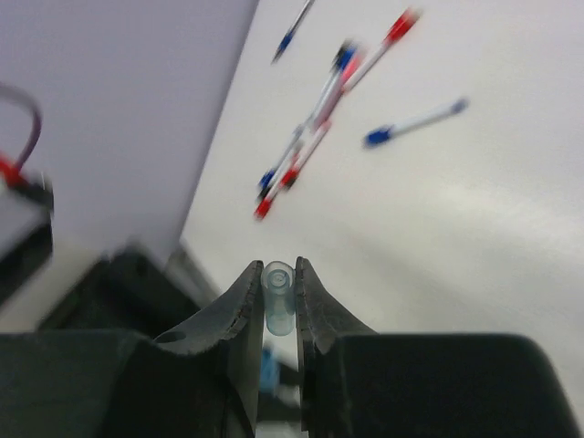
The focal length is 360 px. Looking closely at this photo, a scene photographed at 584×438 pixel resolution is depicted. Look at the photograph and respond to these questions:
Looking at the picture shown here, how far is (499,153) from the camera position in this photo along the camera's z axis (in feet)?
0.930

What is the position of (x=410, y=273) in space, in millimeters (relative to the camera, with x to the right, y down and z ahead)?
(105, 47, 325)

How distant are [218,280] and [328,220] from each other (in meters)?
0.252

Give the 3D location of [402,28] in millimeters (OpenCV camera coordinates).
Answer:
(116, -204, 378)

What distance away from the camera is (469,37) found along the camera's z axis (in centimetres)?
32.3

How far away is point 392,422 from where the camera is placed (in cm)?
2.9

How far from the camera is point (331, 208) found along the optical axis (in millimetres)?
419

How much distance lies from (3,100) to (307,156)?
471 millimetres

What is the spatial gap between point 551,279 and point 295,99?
1.270 ft

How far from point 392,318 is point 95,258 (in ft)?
0.833

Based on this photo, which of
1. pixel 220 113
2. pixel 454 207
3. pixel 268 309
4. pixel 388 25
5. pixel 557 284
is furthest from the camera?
pixel 220 113

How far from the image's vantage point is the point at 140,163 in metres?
0.680

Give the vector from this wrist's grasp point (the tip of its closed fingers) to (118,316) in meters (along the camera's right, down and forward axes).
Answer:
(-0.076, 0.025, 0.017)

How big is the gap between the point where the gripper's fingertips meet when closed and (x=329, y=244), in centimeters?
26.4

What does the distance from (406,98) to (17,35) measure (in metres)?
0.556

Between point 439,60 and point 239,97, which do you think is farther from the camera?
point 239,97

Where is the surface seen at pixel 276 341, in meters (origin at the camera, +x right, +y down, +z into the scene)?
(-0.021, 0.149, 0.447)

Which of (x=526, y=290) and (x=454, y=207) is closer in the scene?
(x=526, y=290)

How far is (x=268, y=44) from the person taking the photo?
1.983ft

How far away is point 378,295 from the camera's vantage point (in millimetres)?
347

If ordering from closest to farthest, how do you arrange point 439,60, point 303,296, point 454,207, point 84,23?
1. point 303,296
2. point 454,207
3. point 439,60
4. point 84,23

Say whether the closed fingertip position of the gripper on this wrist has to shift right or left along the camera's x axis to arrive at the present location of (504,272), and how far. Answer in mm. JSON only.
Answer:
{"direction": "right", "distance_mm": 161}

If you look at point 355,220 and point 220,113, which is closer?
point 355,220

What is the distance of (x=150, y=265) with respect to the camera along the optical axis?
0.610 ft

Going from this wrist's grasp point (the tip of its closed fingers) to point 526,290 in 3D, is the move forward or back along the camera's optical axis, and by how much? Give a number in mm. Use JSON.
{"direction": "forward", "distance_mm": 102}

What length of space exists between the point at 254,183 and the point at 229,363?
50.3cm

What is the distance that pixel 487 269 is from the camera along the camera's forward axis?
274 mm
